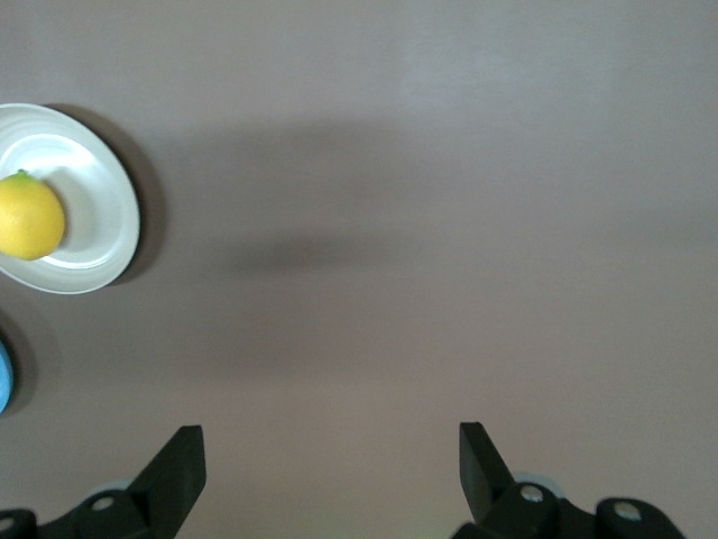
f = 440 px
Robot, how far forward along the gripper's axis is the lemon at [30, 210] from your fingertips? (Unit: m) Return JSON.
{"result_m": 0.270}

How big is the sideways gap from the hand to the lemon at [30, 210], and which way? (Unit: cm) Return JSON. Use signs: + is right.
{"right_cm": -30.9}

